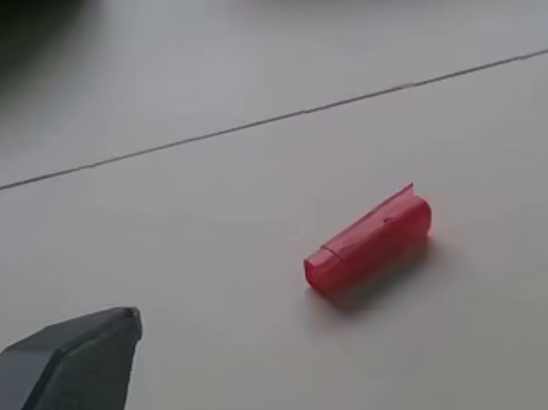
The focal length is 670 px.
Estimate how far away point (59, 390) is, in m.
0.071
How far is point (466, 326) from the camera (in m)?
0.160
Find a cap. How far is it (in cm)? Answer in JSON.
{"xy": [366, 243], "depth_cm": 16.6}
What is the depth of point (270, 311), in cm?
16.5
